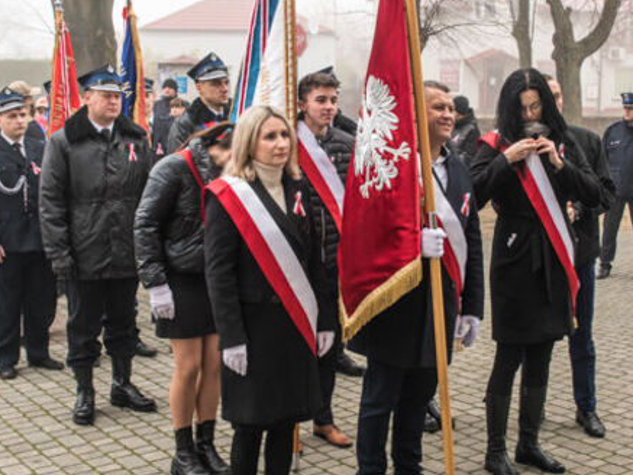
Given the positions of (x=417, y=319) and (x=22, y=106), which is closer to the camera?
(x=417, y=319)

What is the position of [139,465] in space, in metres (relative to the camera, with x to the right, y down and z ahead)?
(-1.00, 1.29, 5.58)

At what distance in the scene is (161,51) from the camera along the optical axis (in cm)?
5571

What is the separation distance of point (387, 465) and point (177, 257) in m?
1.57

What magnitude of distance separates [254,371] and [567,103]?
15761 millimetres

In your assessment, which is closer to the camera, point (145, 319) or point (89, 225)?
point (89, 225)

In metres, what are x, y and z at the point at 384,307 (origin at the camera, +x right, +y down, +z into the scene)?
(0.31, 0.31, 4.34)

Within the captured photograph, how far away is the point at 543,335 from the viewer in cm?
507

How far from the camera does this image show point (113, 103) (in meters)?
6.40

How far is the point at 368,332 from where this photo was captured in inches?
184

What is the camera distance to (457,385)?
7034 millimetres

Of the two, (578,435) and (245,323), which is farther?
(578,435)

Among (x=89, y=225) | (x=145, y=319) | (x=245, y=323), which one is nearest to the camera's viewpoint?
(x=245, y=323)

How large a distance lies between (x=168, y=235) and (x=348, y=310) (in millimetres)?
1237

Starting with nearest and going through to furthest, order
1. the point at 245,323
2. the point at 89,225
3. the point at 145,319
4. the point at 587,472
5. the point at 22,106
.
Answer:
the point at 245,323
the point at 587,472
the point at 89,225
the point at 22,106
the point at 145,319

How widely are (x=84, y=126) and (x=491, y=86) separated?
51.6 m

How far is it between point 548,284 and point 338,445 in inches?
67.5

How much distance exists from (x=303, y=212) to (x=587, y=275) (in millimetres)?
2251

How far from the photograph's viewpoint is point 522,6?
1999cm

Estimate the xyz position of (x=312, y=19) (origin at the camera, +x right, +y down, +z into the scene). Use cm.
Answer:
(-22, -1263, 5594)

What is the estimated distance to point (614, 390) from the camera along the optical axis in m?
6.92

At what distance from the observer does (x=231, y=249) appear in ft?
13.5

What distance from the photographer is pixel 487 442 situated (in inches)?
223
